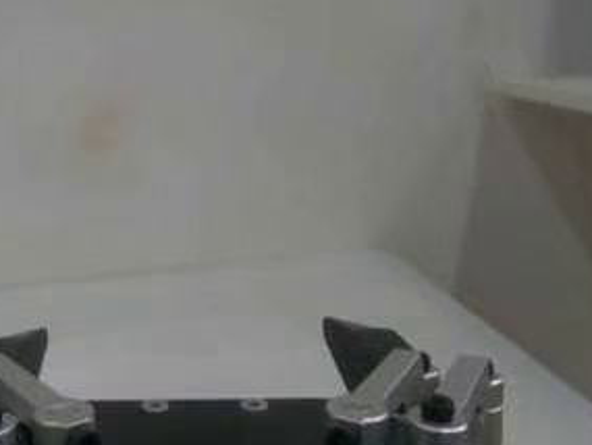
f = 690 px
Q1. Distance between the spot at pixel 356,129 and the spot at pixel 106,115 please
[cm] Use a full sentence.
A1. Measured in 3D, the distance from the spot at pixel 356,129 to the spot at pixel 106,115 is 24.3 cm.

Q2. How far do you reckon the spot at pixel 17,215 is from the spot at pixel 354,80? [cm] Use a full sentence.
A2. A string stretched from the spot at pixel 17,215 to the spot at pixel 354,80 would measure 34.5 cm.

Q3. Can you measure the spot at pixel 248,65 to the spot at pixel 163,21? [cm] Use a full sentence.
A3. The direct distance between the spot at pixel 248,65 and the spot at pixel 163,21 works out to 9.0 cm.

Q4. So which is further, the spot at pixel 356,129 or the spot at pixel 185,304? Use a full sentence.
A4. In terms of distance to the camera, between the spot at pixel 356,129 and the spot at pixel 185,304 the larger belongs to the spot at pixel 356,129.

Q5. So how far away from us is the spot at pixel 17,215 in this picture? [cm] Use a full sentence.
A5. The camera is separated from the spot at pixel 17,215 by 60.5 cm.

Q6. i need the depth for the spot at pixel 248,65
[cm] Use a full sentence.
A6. From the lens, the spot at pixel 248,65 is about 63.8 cm away.

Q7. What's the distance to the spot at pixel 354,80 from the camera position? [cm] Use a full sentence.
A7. The spot at pixel 354,80 is at a depth of 67.5 cm.

